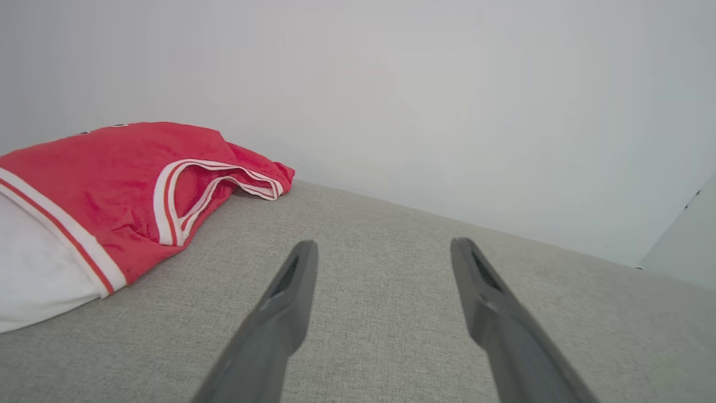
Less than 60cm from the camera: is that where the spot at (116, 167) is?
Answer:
yes
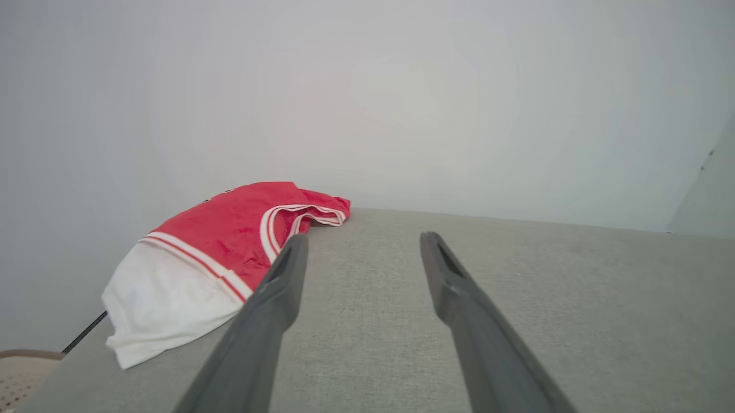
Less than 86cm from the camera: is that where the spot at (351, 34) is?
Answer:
yes
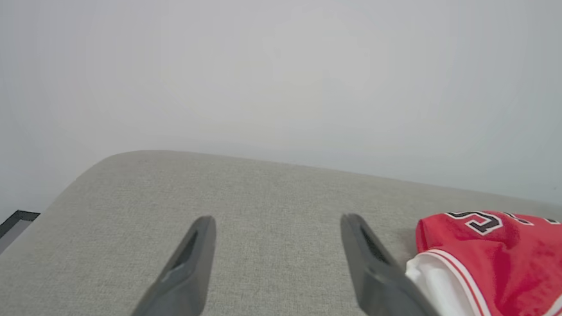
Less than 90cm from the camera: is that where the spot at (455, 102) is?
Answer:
yes
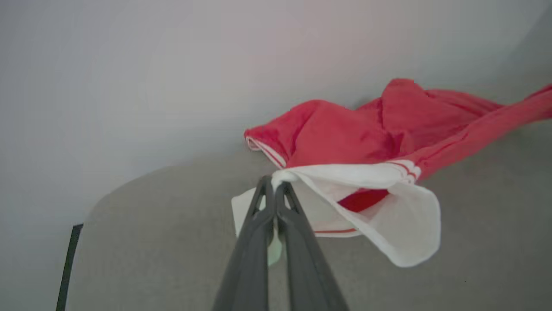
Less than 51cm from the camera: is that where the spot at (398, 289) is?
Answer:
yes
